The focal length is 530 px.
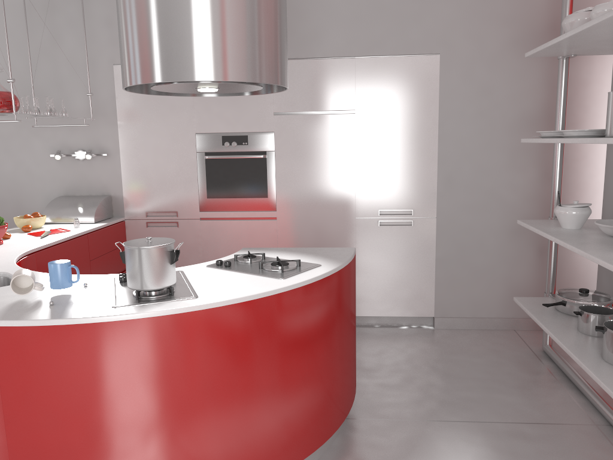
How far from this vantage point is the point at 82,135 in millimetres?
4073

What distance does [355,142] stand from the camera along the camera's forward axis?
12.8 ft

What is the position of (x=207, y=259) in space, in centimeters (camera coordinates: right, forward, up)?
(-78, 416, -23)

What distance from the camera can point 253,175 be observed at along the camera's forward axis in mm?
4018

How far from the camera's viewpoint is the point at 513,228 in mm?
3920

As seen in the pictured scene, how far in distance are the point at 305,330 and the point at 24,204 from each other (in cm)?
306

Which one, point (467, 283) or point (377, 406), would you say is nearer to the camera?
point (377, 406)

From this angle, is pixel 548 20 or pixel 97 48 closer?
pixel 548 20

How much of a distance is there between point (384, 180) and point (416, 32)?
3.49 feet

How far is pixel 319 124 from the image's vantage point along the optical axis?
3910 mm

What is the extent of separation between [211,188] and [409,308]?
70.0 inches

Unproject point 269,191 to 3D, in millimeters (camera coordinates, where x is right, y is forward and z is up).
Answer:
(-284, 4026, 293)

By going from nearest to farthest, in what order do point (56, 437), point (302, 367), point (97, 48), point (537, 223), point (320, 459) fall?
point (56, 437)
point (302, 367)
point (320, 459)
point (537, 223)
point (97, 48)

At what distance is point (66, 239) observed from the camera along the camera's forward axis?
330 cm

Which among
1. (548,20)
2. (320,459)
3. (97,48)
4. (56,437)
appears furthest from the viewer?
(97,48)

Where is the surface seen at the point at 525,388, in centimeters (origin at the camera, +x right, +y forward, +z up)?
(128, 309, -92)

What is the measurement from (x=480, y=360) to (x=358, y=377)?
850 mm

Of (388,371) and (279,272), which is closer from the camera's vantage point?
(279,272)

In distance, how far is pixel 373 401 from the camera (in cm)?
298

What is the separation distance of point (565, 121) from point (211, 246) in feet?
8.61

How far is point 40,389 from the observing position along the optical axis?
178cm

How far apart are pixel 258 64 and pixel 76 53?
2.70 m

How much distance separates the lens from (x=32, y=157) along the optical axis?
163 inches
